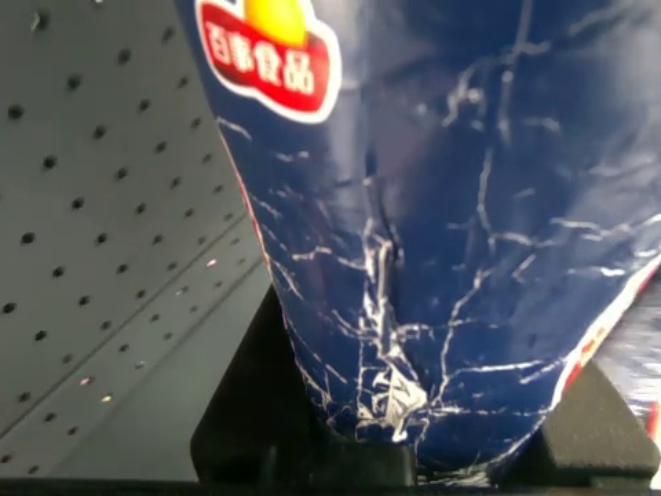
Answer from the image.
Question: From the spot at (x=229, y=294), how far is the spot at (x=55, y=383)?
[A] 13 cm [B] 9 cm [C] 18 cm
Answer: A

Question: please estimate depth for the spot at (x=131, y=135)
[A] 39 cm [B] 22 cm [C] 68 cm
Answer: B

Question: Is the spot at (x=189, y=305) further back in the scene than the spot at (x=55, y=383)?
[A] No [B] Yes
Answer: B

